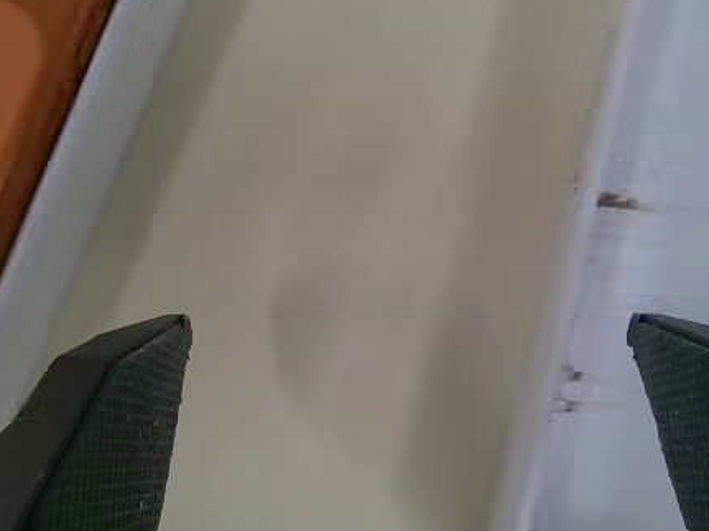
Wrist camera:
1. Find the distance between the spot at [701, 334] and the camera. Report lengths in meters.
0.085 metres.
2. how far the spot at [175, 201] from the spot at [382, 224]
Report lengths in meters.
0.041 metres.
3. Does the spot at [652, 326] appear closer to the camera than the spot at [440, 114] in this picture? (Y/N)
Y.
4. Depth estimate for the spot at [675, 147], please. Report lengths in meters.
0.127 metres.
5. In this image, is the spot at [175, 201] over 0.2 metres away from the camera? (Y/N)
N.
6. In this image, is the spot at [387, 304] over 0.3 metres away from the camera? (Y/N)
N.
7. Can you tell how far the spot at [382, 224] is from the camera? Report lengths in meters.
0.130 metres.
